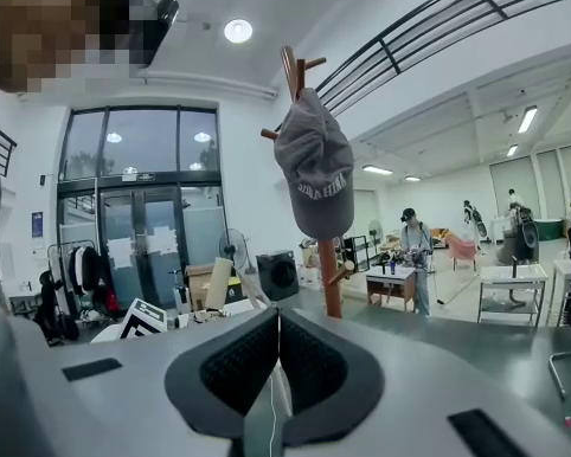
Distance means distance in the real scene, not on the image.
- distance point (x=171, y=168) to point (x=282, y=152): 388 centimetres
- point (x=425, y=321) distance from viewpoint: 164 centimetres
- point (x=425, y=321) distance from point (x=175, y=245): 412 centimetres
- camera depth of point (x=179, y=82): 289 centimetres
